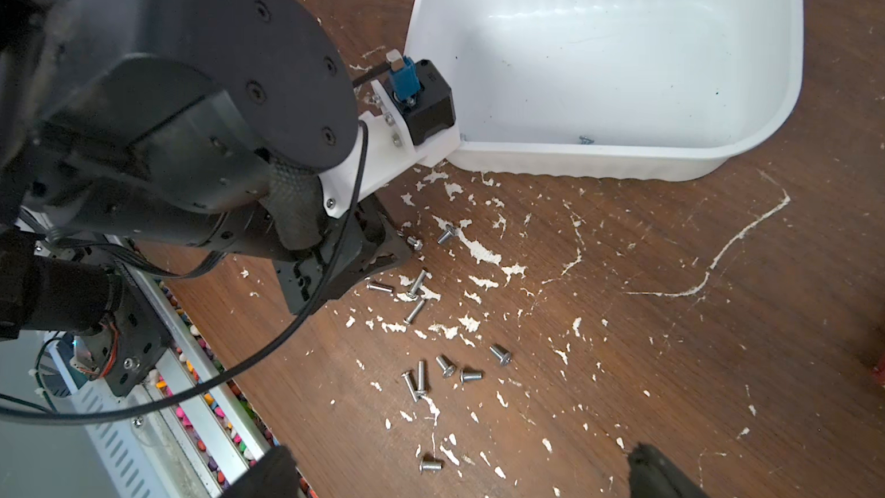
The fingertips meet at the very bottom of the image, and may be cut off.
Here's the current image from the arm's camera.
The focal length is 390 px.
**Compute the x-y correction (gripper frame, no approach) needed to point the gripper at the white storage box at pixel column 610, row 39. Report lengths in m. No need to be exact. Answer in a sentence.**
In the wrist camera view, aligning the jaws with the white storage box at pixel column 610, row 39 takes a move of 0.12 metres right and 0.09 metres up.

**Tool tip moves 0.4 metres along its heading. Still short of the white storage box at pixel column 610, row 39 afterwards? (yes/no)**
no

